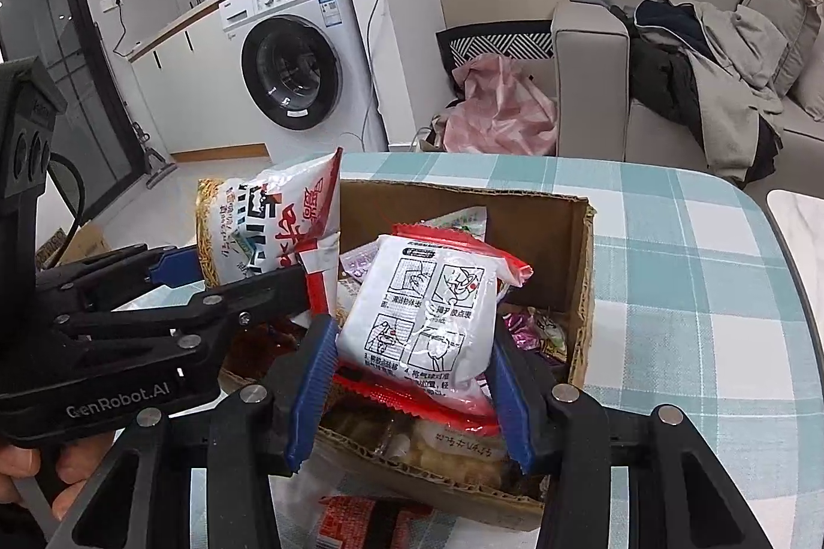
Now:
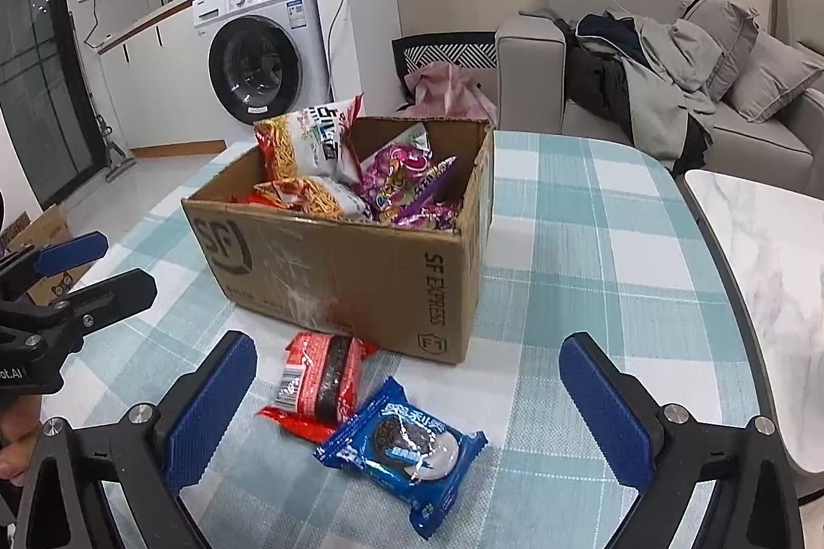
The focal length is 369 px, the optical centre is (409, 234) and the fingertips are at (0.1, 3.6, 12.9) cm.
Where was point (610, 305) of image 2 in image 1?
[707, 433]
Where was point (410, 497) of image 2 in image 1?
out of view
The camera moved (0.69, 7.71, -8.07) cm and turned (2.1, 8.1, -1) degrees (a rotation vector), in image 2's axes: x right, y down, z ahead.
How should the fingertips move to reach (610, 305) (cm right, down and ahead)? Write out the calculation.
Same point in image 1: (707, 433)
Lens distortion: too large to triangulate
Depth ≈ 24.3 cm
Right of the camera ≈ 15.1 cm
Down from the camera ≈ 5.3 cm
Offset = (right, down, depth) - fingertips = (15.1, 5.3, 24.3) - (0.1, 3.6, 12.9) = (15.0, 1.7, 11.4) cm
Would closing now pinch that exact spot? no
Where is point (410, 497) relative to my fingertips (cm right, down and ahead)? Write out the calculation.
Same point in image 1: out of view, so can't triangulate
Depth ≈ 13.9 cm
Right of the camera ≈ 0.1 cm
Down from the camera ≈ 12.2 cm
Offset = (right, down, depth) - fingertips = (0.1, 12.2, 13.9) - (0.1, 3.6, 12.9) = (0.0, 8.6, 1.0) cm
Would closing now pinch that exact spot? no
